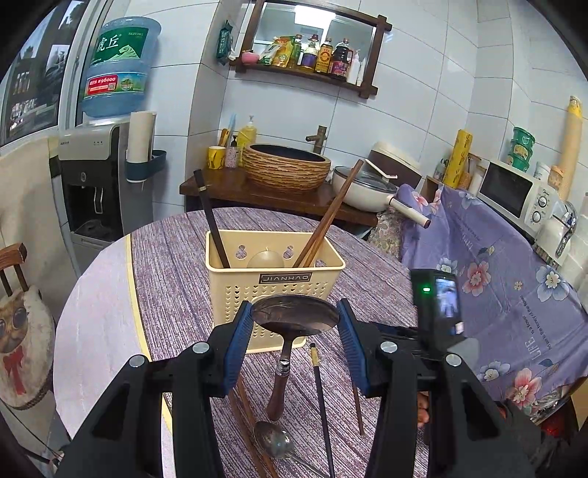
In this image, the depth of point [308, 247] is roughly 27.5 centimeters.
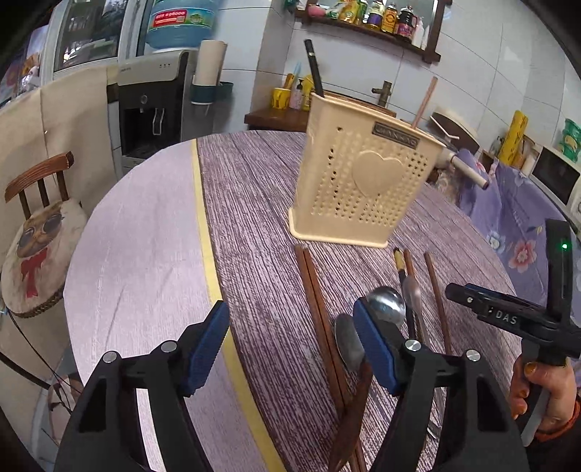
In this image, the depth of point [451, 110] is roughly 71.3 centimeters.
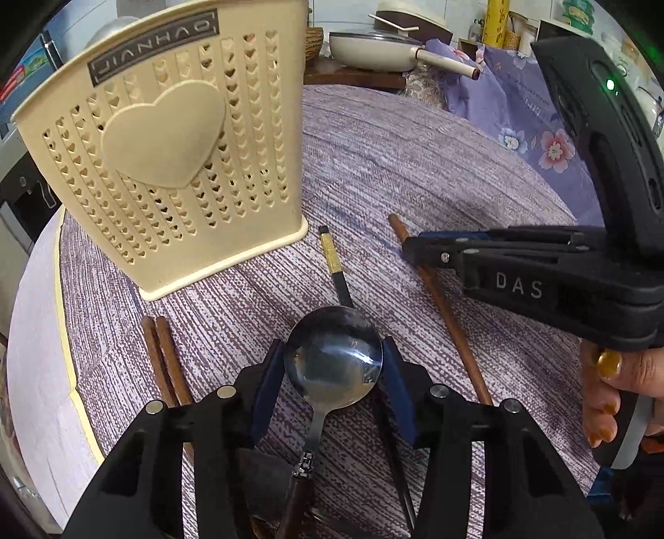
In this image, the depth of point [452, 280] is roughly 15.5 centimeters.
